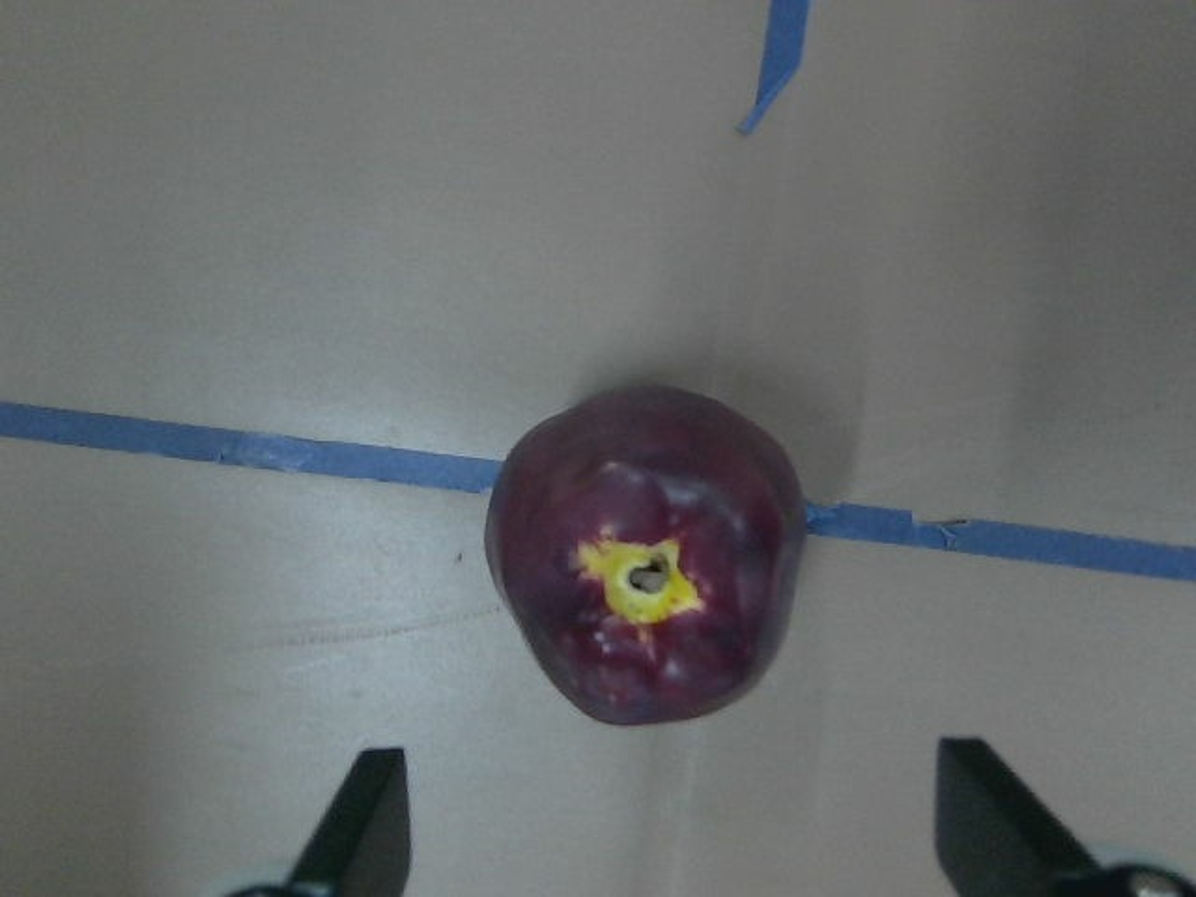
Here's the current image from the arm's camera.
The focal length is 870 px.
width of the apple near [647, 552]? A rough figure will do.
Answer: The apple near [647, 552]: about 70 mm.
